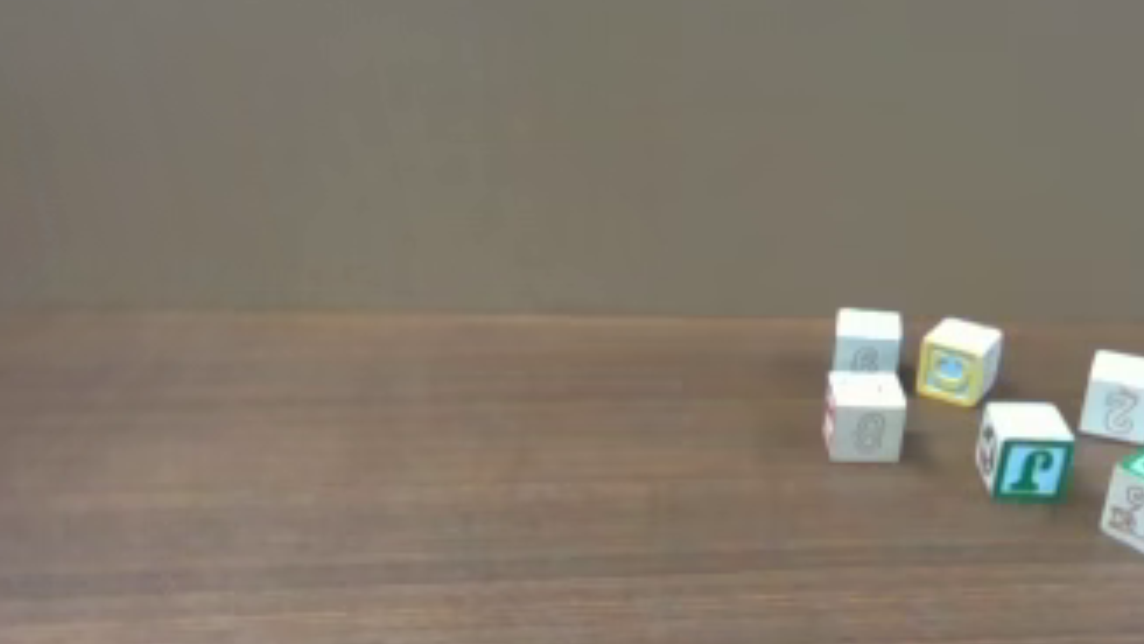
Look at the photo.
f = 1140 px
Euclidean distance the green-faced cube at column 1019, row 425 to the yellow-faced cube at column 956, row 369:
0.077 m
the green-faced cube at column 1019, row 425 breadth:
0.037 m
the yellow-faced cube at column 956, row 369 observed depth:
0.532 m
